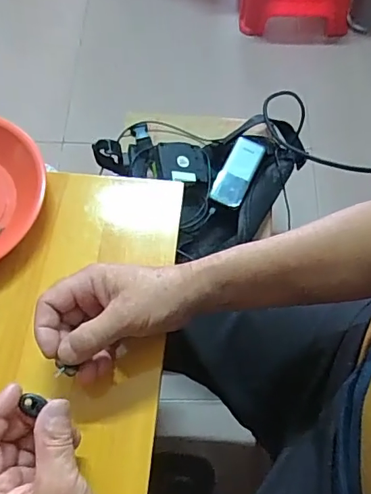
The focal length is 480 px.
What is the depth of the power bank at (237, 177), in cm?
79.2
